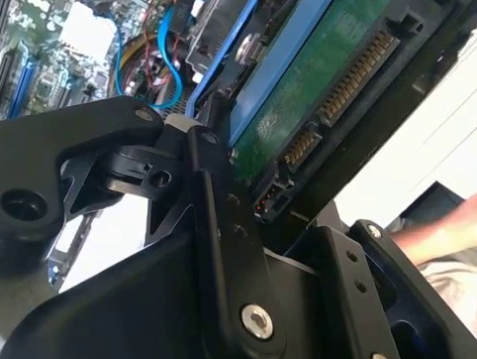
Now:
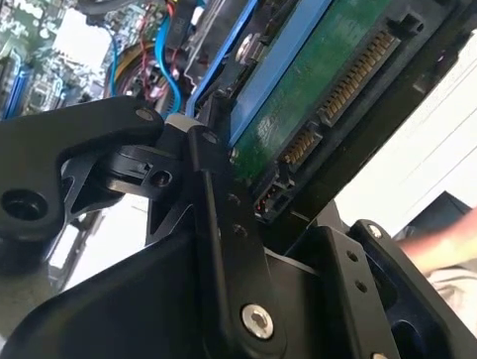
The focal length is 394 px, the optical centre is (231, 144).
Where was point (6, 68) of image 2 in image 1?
[13, 60]
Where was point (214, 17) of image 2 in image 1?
[213, 8]
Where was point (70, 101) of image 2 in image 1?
[75, 93]
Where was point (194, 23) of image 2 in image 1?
[194, 15]
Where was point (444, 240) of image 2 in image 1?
[438, 231]
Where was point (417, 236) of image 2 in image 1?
[411, 228]
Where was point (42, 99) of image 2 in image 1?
[48, 90]
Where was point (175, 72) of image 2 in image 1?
[177, 63]
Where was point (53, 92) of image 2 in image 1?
[59, 83]
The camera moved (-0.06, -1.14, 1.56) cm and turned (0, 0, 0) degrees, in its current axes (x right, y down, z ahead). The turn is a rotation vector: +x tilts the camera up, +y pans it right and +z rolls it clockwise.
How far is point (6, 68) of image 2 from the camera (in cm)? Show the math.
Match in image 1: (13, 60)
Lens distortion: small
Corrected for the turn = (13, 60) rotated by (0, 0, 0) degrees = (13, 60)
Shift in y = 60 - 68 = -8 px, too small to triangulate
Depth: about 38.0 cm
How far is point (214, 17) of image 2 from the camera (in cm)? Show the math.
Match in image 1: (213, 8)
Lens distortion: small
Corrected for the turn = (213, 8) rotated by (0, 0, 0) degrees = (213, 8)
Shift in y = 8 - 17 = -9 px, too small to triangulate
Depth: about 23.4 cm
